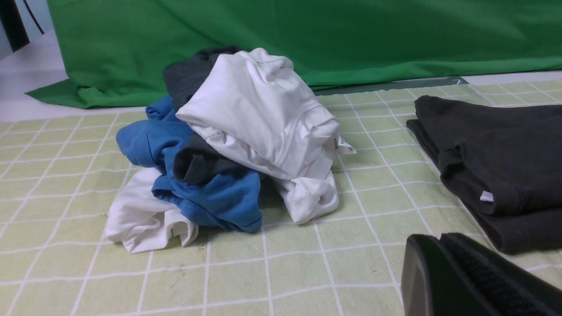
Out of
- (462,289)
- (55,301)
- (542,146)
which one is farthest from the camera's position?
(542,146)

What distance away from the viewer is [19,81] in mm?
705

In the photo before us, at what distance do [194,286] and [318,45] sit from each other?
0.426 metres

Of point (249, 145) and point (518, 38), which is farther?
point (518, 38)

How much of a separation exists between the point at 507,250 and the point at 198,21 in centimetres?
47.8

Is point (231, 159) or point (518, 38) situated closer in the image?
point (231, 159)

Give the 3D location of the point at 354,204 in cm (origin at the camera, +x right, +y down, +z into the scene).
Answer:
(6.9, 4.0, 37.8)

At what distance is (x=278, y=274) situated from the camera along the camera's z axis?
0.312 meters

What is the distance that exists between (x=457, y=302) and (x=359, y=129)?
426 millimetres

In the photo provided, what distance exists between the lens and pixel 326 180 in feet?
1.258

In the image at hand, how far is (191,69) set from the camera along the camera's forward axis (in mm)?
438

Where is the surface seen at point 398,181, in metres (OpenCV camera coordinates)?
(0.118, 0.019, 0.405)

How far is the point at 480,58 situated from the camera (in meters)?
0.635

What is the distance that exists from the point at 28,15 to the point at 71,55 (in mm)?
441

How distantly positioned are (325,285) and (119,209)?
181 mm

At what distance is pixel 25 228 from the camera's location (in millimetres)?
373

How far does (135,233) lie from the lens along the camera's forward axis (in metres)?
0.339

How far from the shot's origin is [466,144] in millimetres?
387

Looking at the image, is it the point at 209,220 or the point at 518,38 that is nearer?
the point at 209,220

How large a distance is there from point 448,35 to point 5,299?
2.086ft

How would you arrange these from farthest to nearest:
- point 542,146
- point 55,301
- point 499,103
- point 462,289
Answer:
1. point 499,103
2. point 542,146
3. point 55,301
4. point 462,289

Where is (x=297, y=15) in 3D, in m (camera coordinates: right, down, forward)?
(0.022, -0.216, 0.581)

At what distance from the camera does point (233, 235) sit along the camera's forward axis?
1.152 ft
